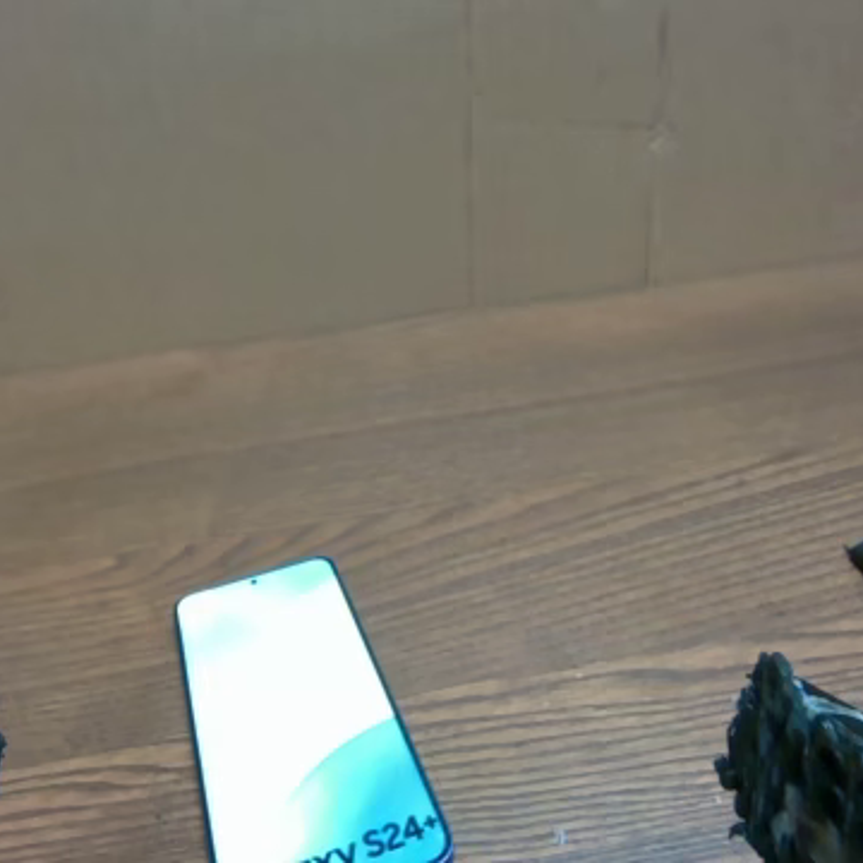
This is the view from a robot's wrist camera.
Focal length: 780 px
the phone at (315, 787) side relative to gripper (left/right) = left
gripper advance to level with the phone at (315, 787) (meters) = 0.11
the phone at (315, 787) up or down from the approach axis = down
